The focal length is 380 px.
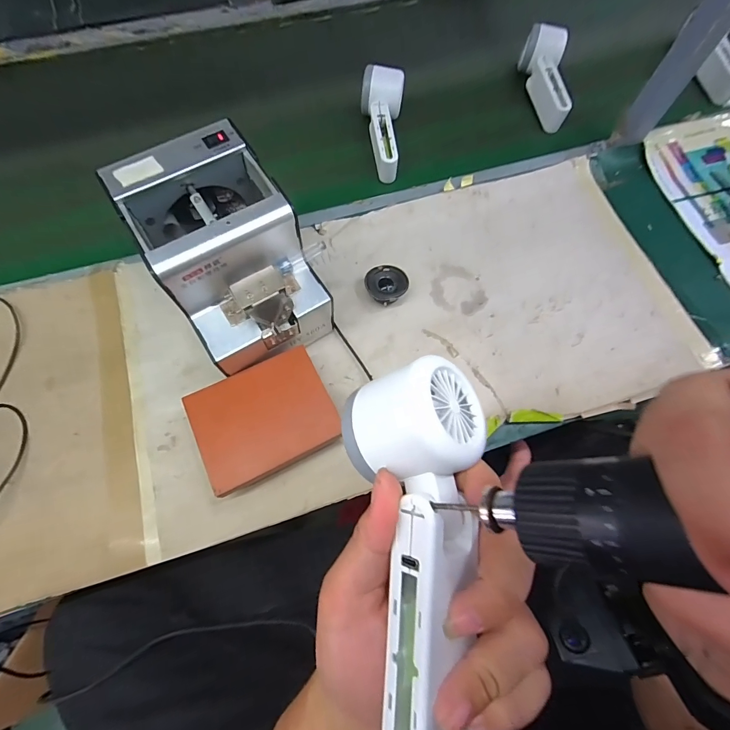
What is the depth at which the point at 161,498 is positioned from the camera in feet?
1.219

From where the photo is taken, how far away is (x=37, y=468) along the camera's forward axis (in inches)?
15.00

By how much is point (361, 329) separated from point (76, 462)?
12.87 inches

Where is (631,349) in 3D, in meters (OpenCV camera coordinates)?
(0.307, -0.018, 0.435)

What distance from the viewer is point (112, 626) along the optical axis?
376 millimetres

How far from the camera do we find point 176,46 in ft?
2.074

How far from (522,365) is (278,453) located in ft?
0.932

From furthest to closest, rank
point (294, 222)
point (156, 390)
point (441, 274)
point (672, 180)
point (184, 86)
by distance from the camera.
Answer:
point (184, 86) > point (672, 180) > point (441, 274) > point (156, 390) > point (294, 222)

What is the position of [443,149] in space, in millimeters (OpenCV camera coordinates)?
(145, -399, 698)

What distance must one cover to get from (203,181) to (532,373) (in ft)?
1.275

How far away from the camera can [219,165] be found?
34.4 cm

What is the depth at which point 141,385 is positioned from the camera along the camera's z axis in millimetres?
411

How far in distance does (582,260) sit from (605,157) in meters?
0.198

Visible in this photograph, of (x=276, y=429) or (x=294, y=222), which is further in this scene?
(x=276, y=429)

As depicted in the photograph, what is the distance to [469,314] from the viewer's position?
17.74 inches

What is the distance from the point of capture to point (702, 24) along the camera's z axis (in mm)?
418

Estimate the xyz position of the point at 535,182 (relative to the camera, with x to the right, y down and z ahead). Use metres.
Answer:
(0.234, -0.249, 0.516)

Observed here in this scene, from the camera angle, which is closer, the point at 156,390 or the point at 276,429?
the point at 276,429

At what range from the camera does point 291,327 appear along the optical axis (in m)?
0.367

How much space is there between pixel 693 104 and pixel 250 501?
35.75 inches

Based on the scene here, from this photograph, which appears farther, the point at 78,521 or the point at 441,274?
the point at 441,274

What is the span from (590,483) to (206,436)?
12.87 inches

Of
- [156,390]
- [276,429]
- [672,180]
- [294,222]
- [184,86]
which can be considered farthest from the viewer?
[184,86]
